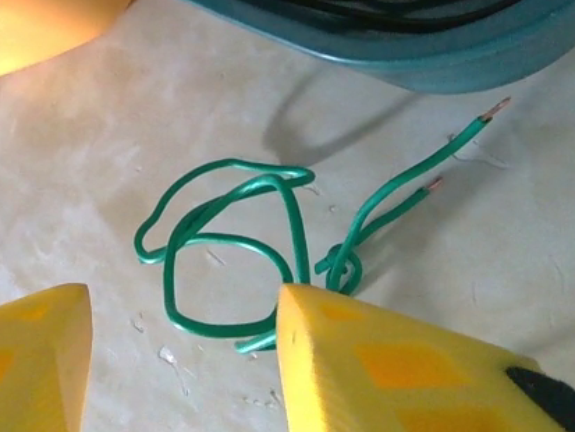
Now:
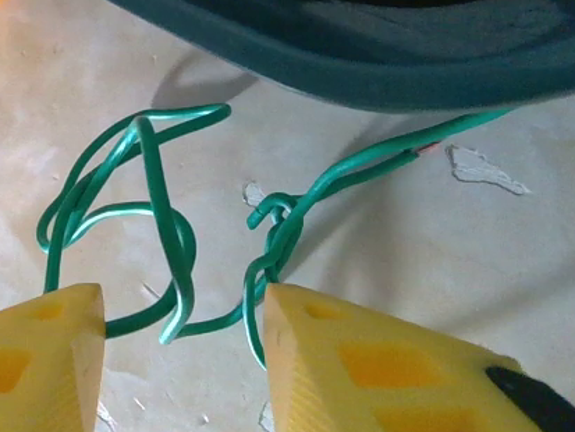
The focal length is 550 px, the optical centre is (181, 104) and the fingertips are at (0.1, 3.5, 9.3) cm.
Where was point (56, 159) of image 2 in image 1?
[139, 155]
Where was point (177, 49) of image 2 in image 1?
[242, 67]
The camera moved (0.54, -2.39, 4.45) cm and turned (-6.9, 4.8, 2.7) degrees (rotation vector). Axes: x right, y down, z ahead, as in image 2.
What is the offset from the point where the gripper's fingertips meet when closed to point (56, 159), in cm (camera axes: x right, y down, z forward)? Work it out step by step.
Same point in image 1: (139, 155)
Lens distortion: small
Without the rotation = (139, 155) rotated by (6.9, -4.8, -2.7) degrees = (93, 92)
Shift in y = 92 − 159 = -67 px
Pixels from centre = 92 − 104 = -12 px
Depth = (focal length × move down − pixels from centre × move ahead) ÷ shift = (550 × (-2.39) − (-12) × 4.45) ÷ (-67) = (-1314.5 − (-53.4)) ÷ (-67) = -1261.1 ÷ (-67) = 18.8 cm
Right of the camera = (x − centre x) × depth ÷ focal length = (56 − 181) × 18.8 ÷ 550 = -4.3 cm
Down from the camera = (y − centre y) × depth ÷ focal length = (159 − 104) × 18.8 ÷ 550 = 1.9 cm
Offset = (right, down, depth) − fingertips = (-4.3, 1.9, 18.8) − (0.1, 3.5, 9.3) = (-4.4, -1.6, 9.5) cm
Between the fingers? no
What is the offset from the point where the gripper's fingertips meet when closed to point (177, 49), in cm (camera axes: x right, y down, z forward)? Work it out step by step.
Same point in image 1: (242, 67)
Lens distortion: small
Without the rotation = (242, 67) rotated by (6.9, -4.8, -2.7) degrees = (193, -2)
Shift in y = -2 − 49 = -51 px
Pixels from centre = -2 − 104 = -106 px
Depth = (focal length × move down − pixels from centre × move ahead) ÷ shift = (550 × (-2.39) − (-106) × 4.45) ÷ (-51) = (-1314.5 − (-471.7)) ÷ (-51) = -842.8 ÷ (-51) = 16.5 cm
Right of the camera = (x − centre x) × depth ÷ focal length = (177 − 181) × 16.5 ÷ 550 = -0.1 cm
Down from the camera = (y − centre y) × depth ÷ focal length = (49 − 104) × 16.5 ÷ 550 = -1.6 cm
Offset = (right, down, depth) − fingertips = (-0.1, -1.6, 16.5) − (0.1, 3.5, 9.3) = (-0.2, -5.1, 7.2) cm
Between the fingers? no
